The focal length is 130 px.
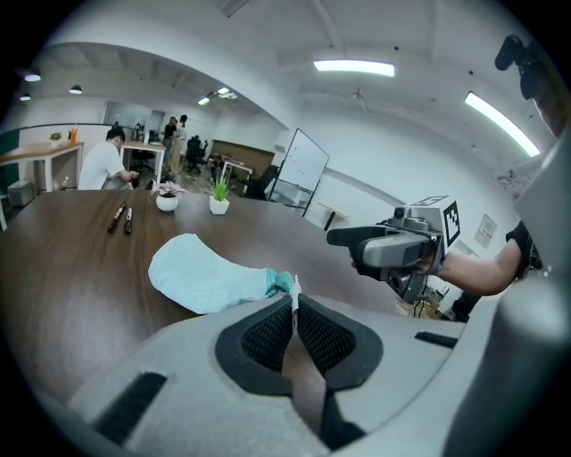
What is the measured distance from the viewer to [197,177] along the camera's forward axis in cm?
335.2

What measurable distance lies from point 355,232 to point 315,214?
2965 mm

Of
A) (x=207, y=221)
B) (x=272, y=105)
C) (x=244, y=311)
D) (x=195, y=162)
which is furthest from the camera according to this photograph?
(x=195, y=162)

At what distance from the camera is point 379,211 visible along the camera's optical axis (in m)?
2.359

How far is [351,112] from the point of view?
235.1cm

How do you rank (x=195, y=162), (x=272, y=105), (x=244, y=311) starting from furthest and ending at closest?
(x=195, y=162) > (x=272, y=105) > (x=244, y=311)

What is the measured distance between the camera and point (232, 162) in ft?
10.752

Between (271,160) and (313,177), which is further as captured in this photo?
(271,160)

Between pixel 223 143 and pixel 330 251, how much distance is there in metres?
6.434

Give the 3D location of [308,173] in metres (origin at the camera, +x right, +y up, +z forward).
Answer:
(0.342, 1.098, 2.549)

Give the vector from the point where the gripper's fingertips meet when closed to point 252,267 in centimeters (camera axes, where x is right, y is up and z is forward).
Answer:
(-9.2, -3.0, 16.9)

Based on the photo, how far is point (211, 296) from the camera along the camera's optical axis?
0.158 m

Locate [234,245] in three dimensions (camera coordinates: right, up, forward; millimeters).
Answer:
(-139, -42, 315)

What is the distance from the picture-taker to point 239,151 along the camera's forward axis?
4.354 m

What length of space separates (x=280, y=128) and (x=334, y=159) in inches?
70.80

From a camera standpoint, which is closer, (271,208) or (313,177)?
(271,208)

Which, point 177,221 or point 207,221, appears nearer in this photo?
point 177,221

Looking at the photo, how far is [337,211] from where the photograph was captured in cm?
242.3

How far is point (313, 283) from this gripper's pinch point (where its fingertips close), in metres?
0.220

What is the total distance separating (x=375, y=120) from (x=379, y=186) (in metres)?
1.486

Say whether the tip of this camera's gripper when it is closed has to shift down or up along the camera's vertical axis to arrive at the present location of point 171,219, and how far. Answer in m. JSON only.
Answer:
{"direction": "up", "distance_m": 0.079}

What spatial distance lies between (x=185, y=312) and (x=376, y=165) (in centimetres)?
314.7

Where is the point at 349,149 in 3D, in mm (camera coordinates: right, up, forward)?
(1249, 1707, 2521)

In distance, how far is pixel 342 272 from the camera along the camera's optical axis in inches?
15.96

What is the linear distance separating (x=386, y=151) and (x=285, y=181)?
213.3 centimetres

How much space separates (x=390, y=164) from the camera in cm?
213.5

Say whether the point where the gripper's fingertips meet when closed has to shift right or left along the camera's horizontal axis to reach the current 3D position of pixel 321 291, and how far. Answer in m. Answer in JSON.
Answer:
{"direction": "right", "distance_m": 0.063}
